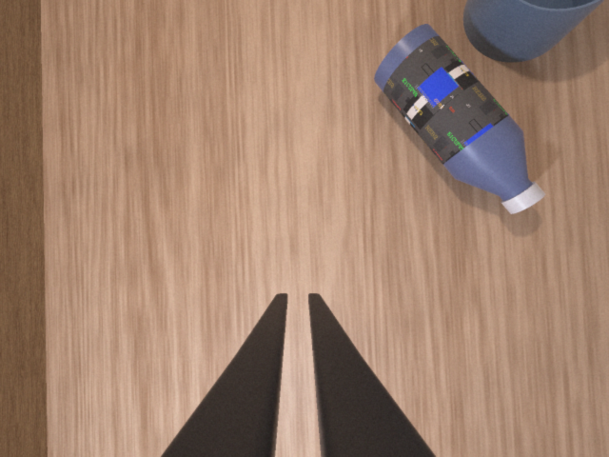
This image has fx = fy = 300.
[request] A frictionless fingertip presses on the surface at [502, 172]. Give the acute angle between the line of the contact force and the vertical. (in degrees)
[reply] 35°
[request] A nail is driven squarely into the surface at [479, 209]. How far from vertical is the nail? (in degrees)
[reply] 0°
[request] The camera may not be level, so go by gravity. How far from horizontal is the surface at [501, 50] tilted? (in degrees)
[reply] 89°
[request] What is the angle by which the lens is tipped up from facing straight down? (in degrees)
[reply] 10°
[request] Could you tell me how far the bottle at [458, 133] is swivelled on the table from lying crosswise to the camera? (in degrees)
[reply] 54°
